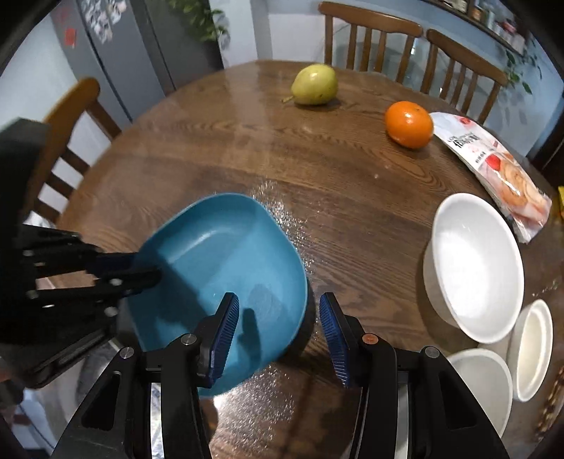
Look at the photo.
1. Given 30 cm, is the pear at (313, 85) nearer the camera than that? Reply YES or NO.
YES
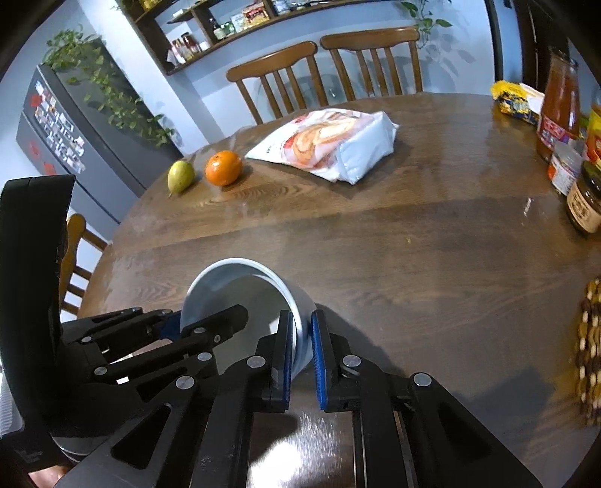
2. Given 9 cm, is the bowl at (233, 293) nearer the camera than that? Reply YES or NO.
NO
